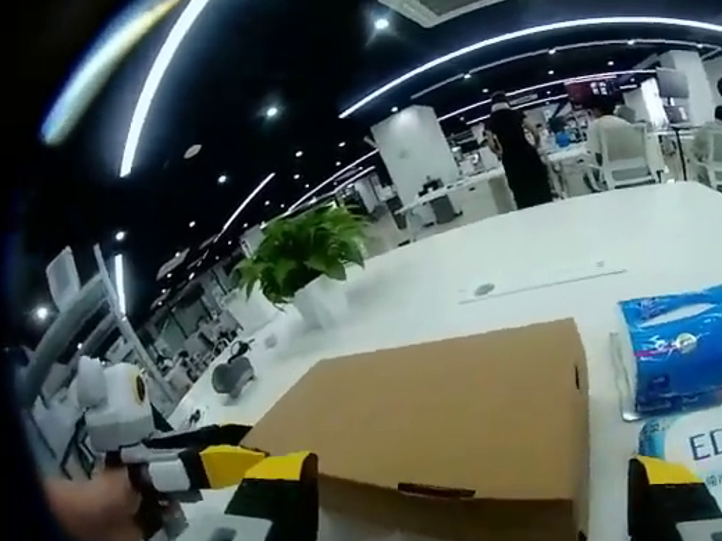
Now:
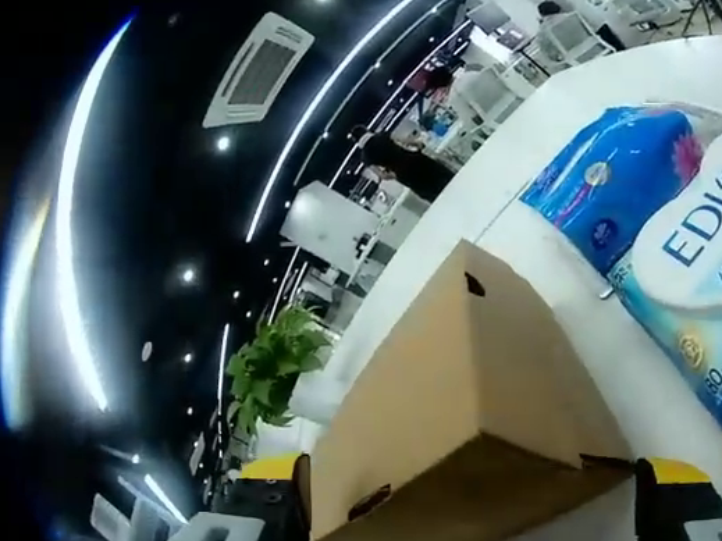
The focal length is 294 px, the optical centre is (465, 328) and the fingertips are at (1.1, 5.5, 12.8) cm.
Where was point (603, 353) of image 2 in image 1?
[605, 458]
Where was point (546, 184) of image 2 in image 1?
[646, 313]
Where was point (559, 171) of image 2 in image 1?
[661, 312]
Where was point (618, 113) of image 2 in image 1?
out of view
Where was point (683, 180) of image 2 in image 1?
out of view
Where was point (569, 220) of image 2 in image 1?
[645, 357]
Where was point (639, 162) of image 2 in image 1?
[715, 354]
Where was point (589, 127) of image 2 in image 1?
[700, 294]
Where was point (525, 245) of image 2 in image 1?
[591, 326]
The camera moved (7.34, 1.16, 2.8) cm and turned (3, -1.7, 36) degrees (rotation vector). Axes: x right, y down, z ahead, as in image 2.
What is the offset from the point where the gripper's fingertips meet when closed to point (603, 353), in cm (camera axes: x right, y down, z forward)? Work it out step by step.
Match in image 1: (605, 458)
Lens distortion: too large to triangulate
Depth by eye ≈ 16.8 cm
Right of the camera ≈ 8.5 cm
Down from the camera ≈ 1.6 cm
From the fingertips = (right, down, depth) − fingertips = (8.5, 1.6, 16.8) − (1.1, 5.5, 12.8) = (7.4, -3.9, 4.0) cm
Between the fingers? no
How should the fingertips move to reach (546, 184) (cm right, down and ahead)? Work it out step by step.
Match in image 1: (646, 313)
Lens distortion: too large to triangulate
Depth by eye ≈ 20.3 cm
Right of the camera ≈ 6.3 cm
Down from the camera ≈ -11.2 cm
From the fingertips = (right, down, depth) − fingertips = (6.3, -11.2, 20.3) − (1.1, 5.5, 12.8) = (5.2, -16.7, 7.5) cm
Between the fingers? no
